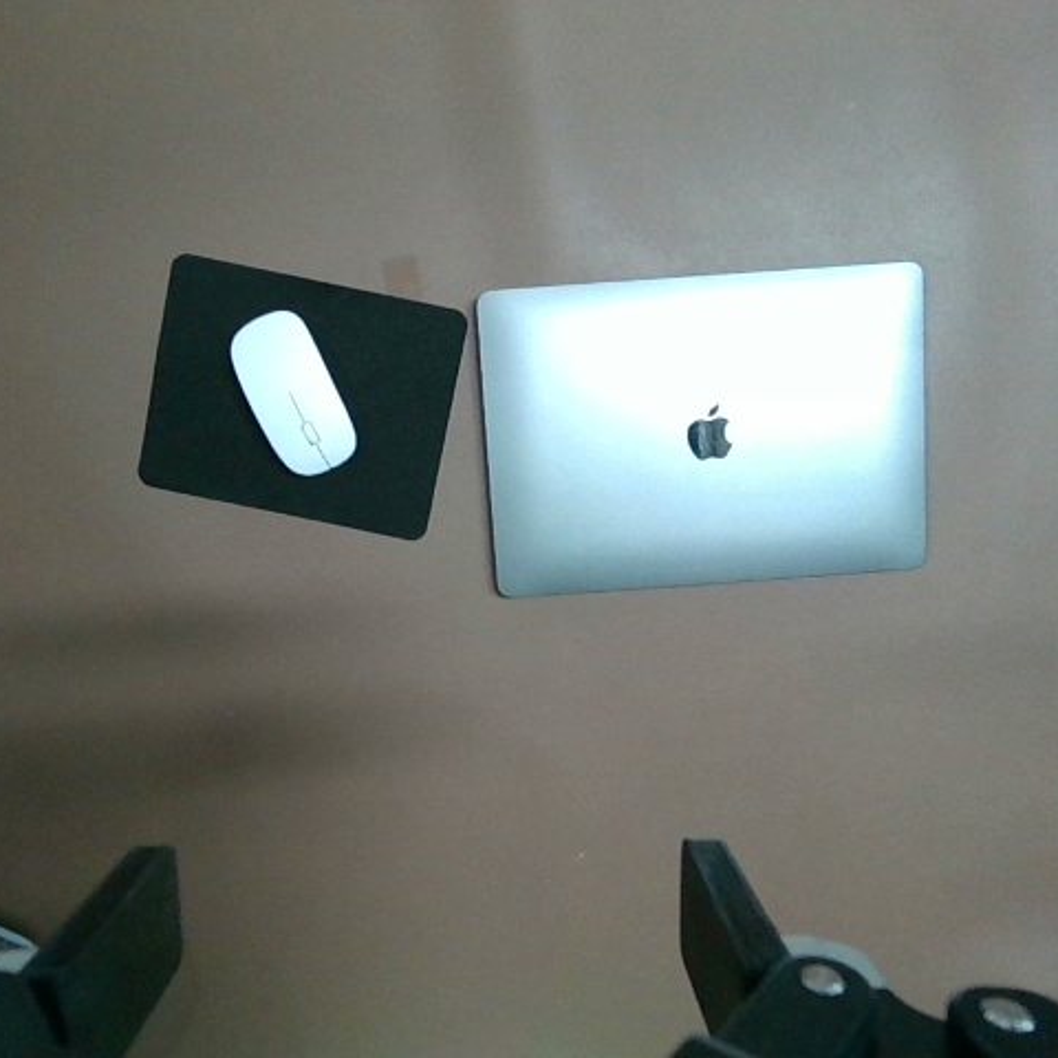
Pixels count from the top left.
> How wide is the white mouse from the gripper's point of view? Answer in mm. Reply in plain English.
Around 54 mm, I'd say.
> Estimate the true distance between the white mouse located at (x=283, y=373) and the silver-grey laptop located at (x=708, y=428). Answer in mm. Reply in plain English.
My estimate is 289 mm.
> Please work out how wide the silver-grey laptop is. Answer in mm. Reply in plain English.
Something like 206 mm.
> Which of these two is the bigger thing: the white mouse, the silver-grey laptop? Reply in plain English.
The silver-grey laptop is larger.
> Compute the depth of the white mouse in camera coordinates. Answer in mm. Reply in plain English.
The depth is 567 mm.
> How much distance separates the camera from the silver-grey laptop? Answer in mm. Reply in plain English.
Depth: 584 mm.
